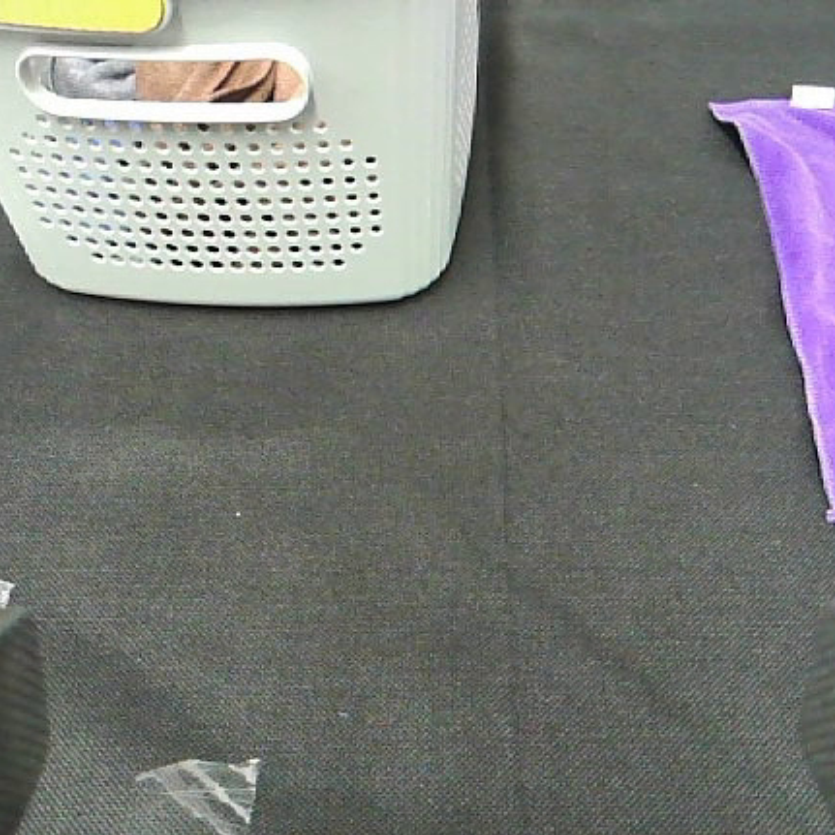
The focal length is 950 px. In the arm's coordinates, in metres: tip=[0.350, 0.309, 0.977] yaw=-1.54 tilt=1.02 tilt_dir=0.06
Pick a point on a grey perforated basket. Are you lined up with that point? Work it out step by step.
Grey perforated basket: at (256, 192)
Spot straight below the gripper: below the picture
Error right in the picture ≈ -0.080 m
Error up in the picture ≈ 0.303 m
Picture right, in the arm's axes = (cos(yaw), sin(yaw)) = (cos(-1.54), sin(-1.54)) = (0.031, -1.000)
Picture up, in the arm's axes = (-sin(yaw), cos(yaw)) = (1.000, 0.031)
Move = error right × picture right + error up × picture up = -0.080 × (0.031, -1.000) + 0.303 × (1.000, 0.031) = (0.301, 0.089) m
Goal = tip + move = (0.350, 0.309) + (0.301, 0.089) = (0.651, 0.398) m
Distance to move = √(0.301² + 0.089²) = 0.314 m
Lined up (within 0.02 m)? 0.314 ≥ 0.02, so no
